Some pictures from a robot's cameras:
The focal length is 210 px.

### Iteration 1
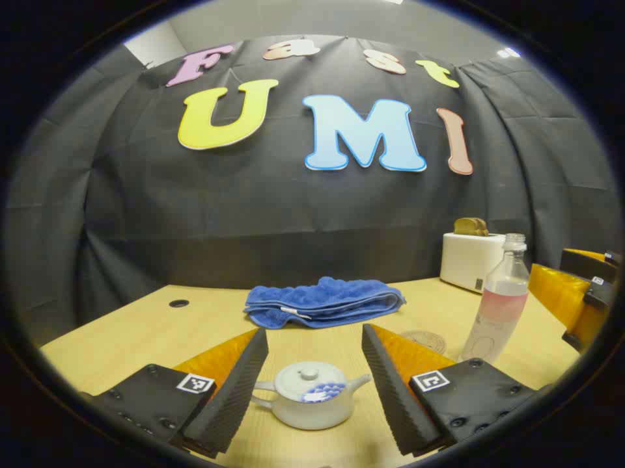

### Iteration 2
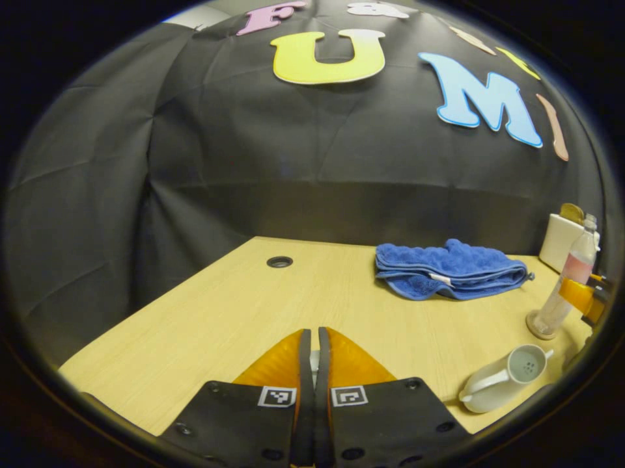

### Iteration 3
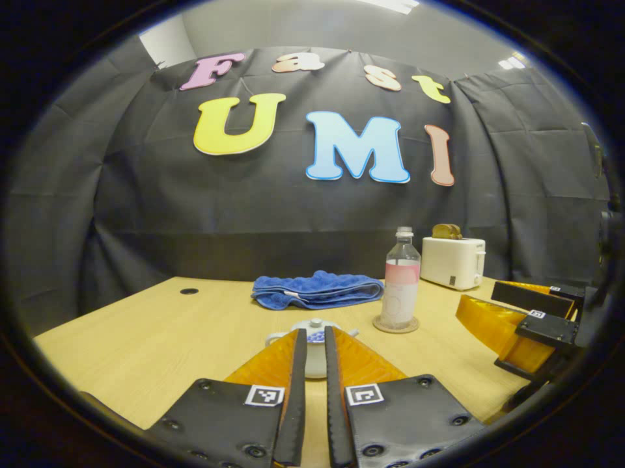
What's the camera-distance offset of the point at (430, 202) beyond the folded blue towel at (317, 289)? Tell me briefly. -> Estimated 18.3 centimeters.
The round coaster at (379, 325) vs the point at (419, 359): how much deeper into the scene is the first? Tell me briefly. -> 13.2 centimeters.
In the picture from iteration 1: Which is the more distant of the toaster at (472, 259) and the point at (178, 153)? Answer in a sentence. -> That's the point at (178, 153).
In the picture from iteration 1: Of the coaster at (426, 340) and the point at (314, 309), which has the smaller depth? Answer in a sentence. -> That would be the coaster at (426, 340).
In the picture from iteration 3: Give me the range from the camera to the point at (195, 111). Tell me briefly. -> About 65.0 centimeters.
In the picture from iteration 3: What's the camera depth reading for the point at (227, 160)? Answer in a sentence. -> It's 67.1 centimeters away.
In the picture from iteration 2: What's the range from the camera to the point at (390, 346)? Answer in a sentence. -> That's 21.6 centimeters.
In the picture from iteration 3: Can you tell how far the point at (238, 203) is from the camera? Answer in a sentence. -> It's about 67.3 centimeters away.
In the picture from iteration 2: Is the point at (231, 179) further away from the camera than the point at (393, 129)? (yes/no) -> Yes
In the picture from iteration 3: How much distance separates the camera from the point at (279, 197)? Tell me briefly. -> 68.5 centimeters, roughly.
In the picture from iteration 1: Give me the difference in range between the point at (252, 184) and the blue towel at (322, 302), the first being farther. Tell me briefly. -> by 15.3 centimeters
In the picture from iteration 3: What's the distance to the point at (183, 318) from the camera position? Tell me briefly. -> Looks like 36.6 centimeters.
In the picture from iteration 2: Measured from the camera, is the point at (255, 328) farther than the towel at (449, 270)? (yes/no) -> No
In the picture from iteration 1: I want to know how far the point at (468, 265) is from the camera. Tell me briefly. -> Somewhere near 45.5 centimeters.
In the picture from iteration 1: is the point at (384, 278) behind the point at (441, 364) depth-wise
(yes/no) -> Yes
